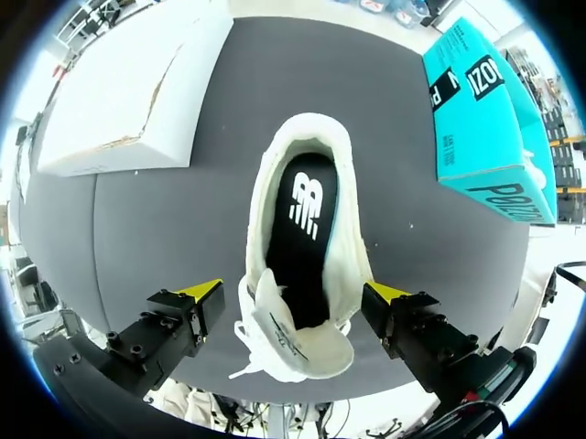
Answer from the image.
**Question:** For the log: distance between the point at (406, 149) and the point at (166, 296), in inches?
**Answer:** 11.7 inches.

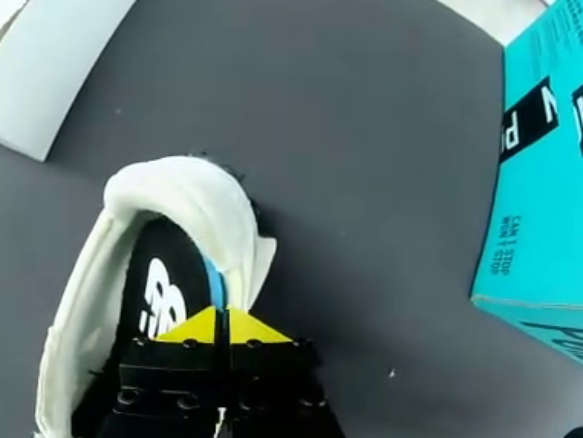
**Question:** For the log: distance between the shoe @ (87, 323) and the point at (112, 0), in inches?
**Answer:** 9.0 inches.

